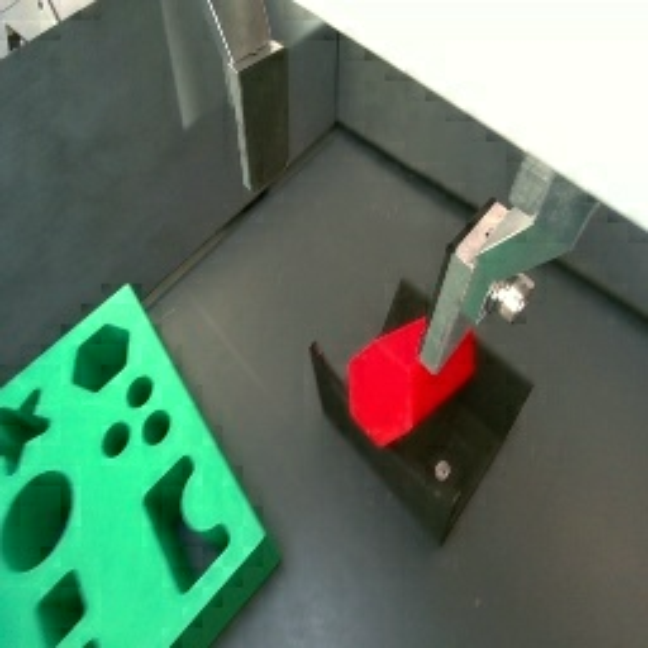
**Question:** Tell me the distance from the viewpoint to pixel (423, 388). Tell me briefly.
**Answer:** Around 9.5 inches.

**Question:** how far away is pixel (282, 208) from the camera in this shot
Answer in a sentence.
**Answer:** I'd say 18.1 inches.

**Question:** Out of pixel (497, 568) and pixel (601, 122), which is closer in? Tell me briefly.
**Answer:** Should be pixel (601, 122).

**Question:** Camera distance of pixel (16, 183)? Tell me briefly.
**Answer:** Estimated at 14.5 inches.

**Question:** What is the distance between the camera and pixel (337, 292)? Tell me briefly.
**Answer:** Roughly 15.4 inches.

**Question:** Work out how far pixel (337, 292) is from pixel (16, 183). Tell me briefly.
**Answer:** Close to 12.3 inches.

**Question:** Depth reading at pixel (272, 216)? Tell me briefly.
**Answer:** Around 17.9 inches.

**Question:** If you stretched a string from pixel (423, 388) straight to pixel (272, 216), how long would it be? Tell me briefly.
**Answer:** Roughly 10.8 inches in a straight line.

